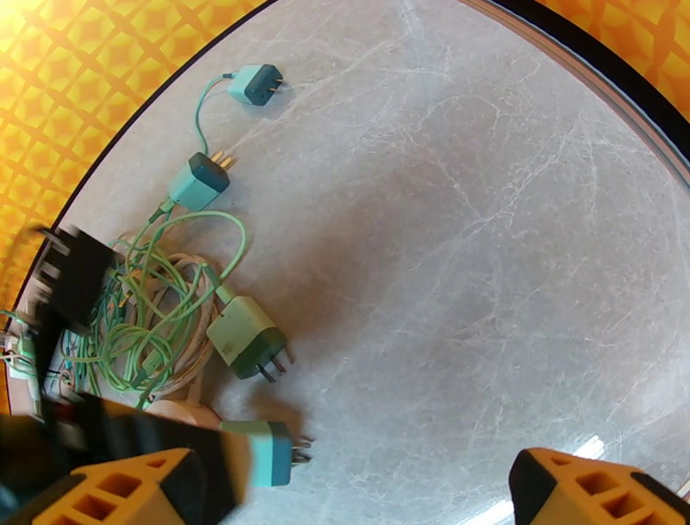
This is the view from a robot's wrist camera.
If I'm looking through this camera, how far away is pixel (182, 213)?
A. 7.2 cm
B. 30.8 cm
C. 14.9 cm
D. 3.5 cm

B

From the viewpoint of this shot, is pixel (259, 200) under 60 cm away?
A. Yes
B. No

A

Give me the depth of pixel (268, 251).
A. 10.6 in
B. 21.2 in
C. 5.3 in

A

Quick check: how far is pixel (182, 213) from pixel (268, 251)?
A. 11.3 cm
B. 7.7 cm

A

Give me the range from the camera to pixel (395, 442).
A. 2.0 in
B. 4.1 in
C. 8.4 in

C

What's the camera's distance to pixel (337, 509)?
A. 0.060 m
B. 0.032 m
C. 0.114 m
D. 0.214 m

D

